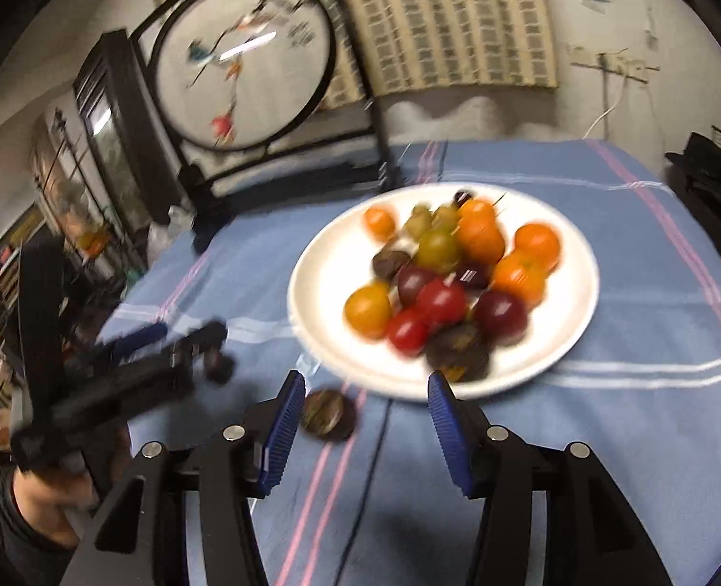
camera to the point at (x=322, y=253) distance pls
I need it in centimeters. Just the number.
28.3
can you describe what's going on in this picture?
a plate piled with round fruit in orange, red, green and dark shades sits on a cloth-covered table, with one dark round item lying in front of it. black gripper fingers reach in from the bottom, and another gripper with a hand near it is at the left. behind the table there's a round framed panel and a pale wall with a patterned hanging.
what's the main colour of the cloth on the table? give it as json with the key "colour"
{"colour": "blue"}
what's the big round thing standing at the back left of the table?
it's a round decorative panel in a dark frame, with a colourful branch-like design on it.
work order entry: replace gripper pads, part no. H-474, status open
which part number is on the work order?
H-474
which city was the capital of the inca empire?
cusco
